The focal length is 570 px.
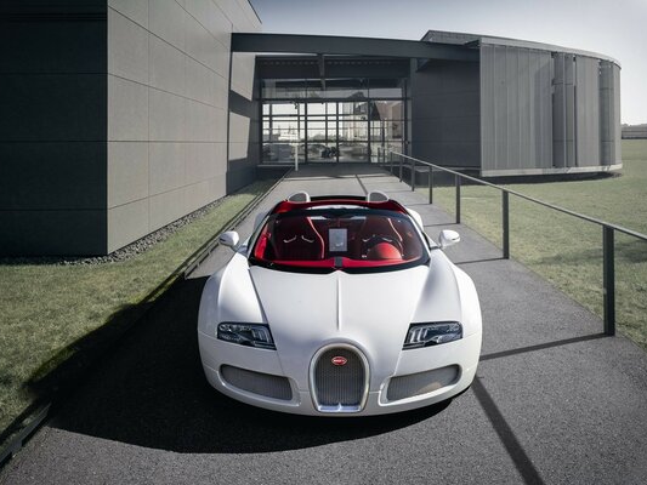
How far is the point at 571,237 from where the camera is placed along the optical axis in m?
11.5

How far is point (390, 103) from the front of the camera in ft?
109

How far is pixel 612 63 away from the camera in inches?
1131

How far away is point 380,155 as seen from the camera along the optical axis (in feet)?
109

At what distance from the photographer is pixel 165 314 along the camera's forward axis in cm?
605

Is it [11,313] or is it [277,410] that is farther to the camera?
[11,313]

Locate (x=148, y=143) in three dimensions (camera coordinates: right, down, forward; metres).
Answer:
(-3.57, -2.02, 11.60)

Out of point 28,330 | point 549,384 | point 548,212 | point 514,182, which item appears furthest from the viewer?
point 514,182

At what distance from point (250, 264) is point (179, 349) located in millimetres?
1089

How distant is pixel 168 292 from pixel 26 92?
15.8ft

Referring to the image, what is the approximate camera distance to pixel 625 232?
5.09 m

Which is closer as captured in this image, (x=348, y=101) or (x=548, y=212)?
(x=548, y=212)

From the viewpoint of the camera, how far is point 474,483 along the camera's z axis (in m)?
2.88

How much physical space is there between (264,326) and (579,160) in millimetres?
26485

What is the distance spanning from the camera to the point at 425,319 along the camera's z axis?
11.9 feet

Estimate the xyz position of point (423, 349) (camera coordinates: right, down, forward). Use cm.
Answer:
(61, 66, 349)

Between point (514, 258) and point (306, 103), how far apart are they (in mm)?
26005

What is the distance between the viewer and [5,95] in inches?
363

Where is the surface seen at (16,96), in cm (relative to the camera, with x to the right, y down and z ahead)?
(-499, -238, 923)

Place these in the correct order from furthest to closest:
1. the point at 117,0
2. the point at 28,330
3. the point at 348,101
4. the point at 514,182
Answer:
1. the point at 348,101
2. the point at 514,182
3. the point at 117,0
4. the point at 28,330

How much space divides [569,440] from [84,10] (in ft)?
30.5

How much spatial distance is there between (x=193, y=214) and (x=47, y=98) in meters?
7.08

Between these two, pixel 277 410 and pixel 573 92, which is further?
pixel 573 92
